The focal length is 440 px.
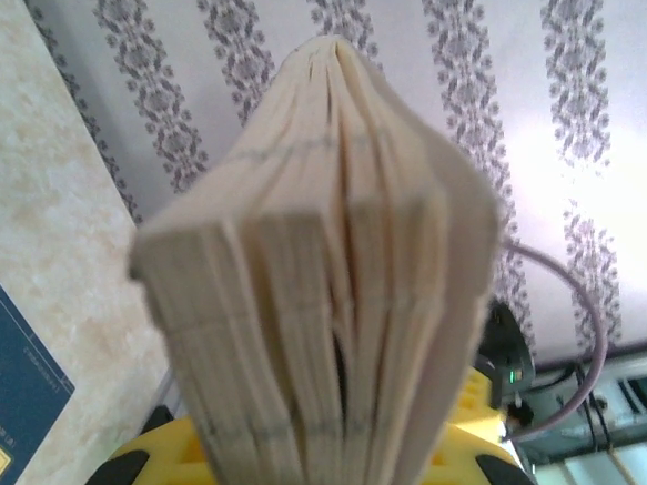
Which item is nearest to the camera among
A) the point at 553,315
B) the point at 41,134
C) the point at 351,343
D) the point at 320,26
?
the point at 351,343

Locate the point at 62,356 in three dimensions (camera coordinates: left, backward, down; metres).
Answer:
(0.244, -0.395, 0.107)

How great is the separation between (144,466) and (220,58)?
0.591 m

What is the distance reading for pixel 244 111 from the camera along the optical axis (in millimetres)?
597

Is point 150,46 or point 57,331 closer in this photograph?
point 57,331

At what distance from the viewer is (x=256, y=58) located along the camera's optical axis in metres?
0.570

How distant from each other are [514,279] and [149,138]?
0.589 metres

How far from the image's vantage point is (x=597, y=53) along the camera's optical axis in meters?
0.559

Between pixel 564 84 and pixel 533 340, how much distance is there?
402mm

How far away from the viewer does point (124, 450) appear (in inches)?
2.50

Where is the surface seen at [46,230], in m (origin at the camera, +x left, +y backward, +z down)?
(0.275, -0.420, -0.012)

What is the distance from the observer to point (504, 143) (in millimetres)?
606

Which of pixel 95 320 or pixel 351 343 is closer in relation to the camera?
pixel 351 343

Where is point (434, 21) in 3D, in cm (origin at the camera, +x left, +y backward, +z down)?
(-13.8, -54.9, -27.5)

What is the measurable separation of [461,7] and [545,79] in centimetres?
14.5

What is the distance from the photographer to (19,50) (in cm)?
45.0

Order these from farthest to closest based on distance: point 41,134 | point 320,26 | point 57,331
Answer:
1. point 320,26
2. point 41,134
3. point 57,331

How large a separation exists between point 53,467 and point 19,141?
30.5cm

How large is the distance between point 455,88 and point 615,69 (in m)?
0.200

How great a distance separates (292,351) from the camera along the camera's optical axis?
0.171ft

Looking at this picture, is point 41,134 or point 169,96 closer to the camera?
point 41,134

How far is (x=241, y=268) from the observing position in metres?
0.050

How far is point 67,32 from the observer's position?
558 millimetres
